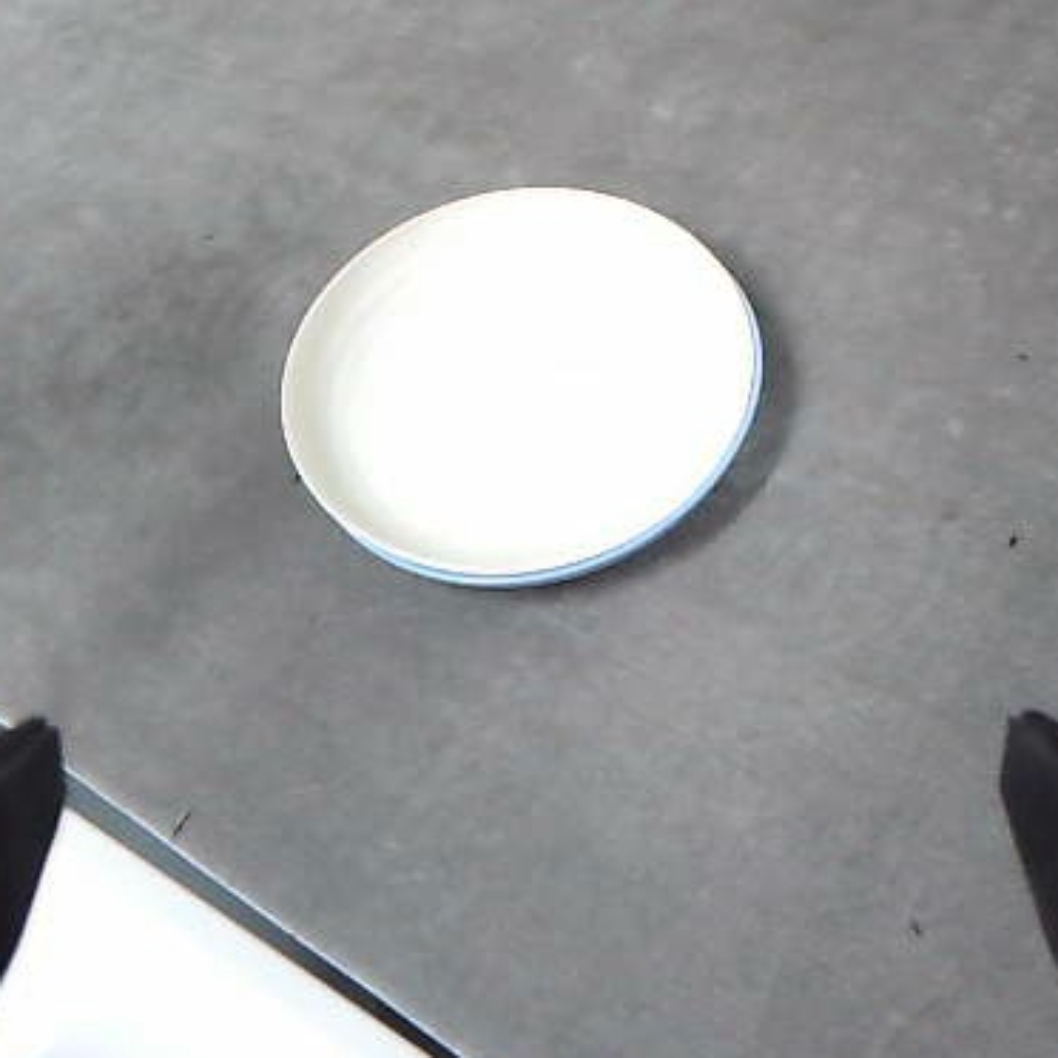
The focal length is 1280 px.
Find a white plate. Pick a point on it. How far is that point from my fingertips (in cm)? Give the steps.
Where the fingertips would meet: pixel (542, 756), depth ~ 12.3 cm
White plate: pixel (524, 379), depth ~ 56.0 cm
Forward = object depth - fingertip depth = 56.0 - 12.3 = 43.7 cm
Right of the fingertips ~ -0.4 cm
Down from the fingertips ~ -6.0 cm
Distance = sqrt(forward**2 + right**2 + down**2) = sqrt(43.7**2 + (-0.4)**2 + (-6.0)**2) = 44.1 cm
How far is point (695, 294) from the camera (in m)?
0.547
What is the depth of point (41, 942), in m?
0.476
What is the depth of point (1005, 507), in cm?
48.5
